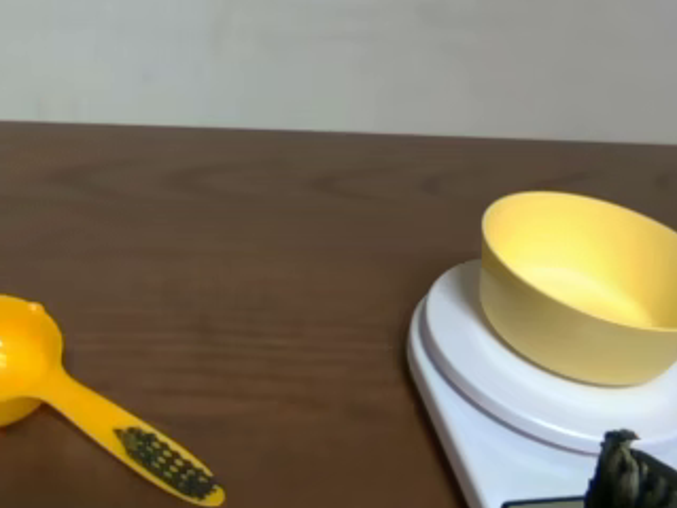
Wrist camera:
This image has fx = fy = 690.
Query: Can you tell how far point (x=147, y=430) is from the camera?
Result: Roughly 291 mm.
Query: Can you tell how far point (x=141, y=336) is from the camera?
Result: Roughly 364 mm.
Query: Can you tell how far point (x=226, y=262) is from the camera?
Result: Roughly 437 mm.
